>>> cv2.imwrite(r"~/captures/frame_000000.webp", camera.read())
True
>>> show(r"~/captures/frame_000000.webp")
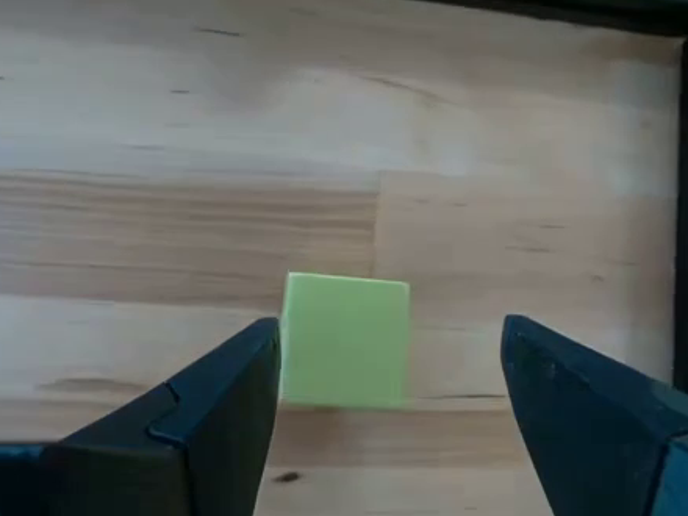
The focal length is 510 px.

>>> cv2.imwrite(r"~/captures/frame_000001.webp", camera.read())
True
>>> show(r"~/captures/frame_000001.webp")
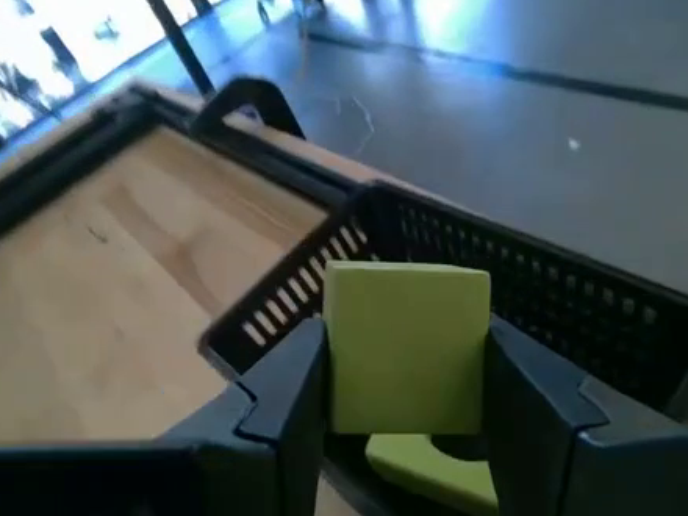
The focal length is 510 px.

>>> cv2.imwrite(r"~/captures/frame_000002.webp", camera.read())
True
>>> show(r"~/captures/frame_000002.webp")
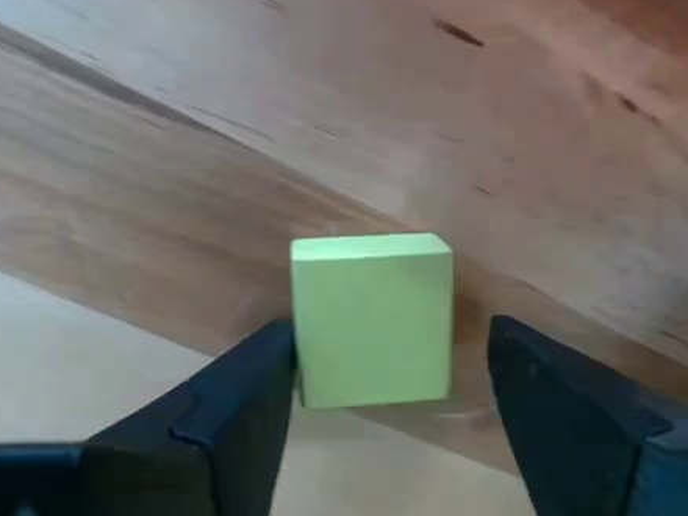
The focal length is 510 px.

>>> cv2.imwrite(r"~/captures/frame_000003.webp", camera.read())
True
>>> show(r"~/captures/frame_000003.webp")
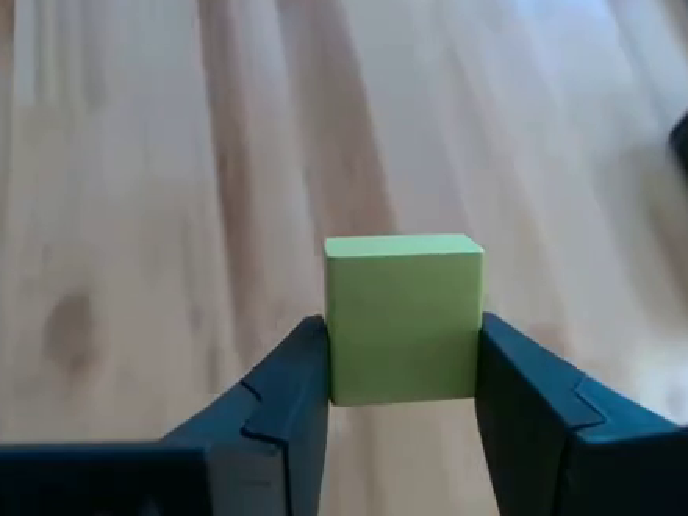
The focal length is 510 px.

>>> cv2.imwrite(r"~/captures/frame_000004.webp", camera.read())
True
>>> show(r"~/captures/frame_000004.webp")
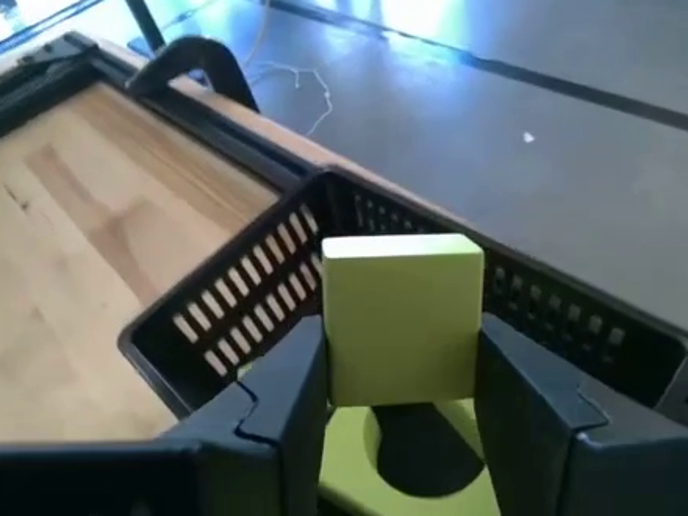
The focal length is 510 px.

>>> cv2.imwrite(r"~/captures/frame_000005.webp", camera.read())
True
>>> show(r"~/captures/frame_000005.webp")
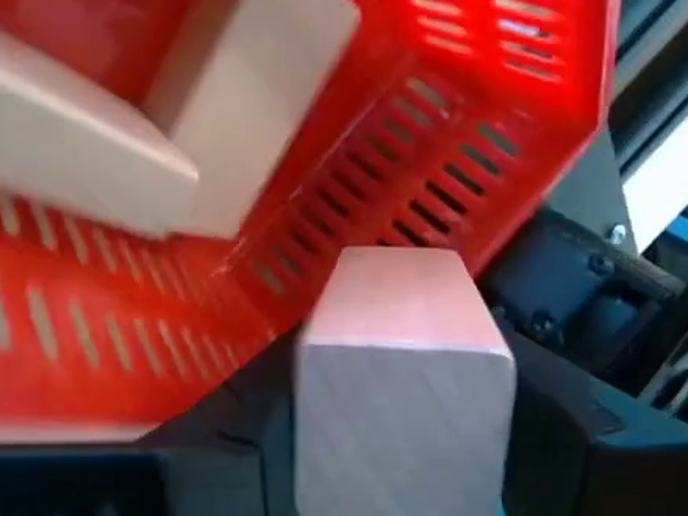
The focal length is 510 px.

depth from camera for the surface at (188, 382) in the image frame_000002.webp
76 millimetres
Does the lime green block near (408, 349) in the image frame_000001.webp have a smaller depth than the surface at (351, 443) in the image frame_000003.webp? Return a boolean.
true
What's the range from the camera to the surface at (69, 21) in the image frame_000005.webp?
104 millimetres
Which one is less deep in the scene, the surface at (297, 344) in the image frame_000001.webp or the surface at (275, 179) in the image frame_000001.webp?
the surface at (297, 344) in the image frame_000001.webp
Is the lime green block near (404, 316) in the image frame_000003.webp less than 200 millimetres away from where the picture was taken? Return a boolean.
true
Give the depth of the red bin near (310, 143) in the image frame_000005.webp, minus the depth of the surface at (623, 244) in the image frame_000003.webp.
-153 millimetres
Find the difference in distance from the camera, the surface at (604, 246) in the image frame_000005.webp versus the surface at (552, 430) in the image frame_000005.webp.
61 millimetres
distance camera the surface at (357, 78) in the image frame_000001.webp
2358 millimetres
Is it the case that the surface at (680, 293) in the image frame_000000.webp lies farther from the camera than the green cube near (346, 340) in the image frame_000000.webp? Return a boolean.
true
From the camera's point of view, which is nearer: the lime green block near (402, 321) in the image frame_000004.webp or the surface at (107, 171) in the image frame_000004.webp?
the lime green block near (402, 321) in the image frame_000004.webp
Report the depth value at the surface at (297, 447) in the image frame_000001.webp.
77 millimetres
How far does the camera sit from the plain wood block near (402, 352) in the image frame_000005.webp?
73 millimetres
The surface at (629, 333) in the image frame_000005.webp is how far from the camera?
123 millimetres
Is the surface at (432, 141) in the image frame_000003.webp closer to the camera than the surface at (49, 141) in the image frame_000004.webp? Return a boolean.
true
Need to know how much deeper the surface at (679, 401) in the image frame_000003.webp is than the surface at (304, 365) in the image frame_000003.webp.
194 millimetres
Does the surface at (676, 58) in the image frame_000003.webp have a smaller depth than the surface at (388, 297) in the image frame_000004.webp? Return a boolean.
false
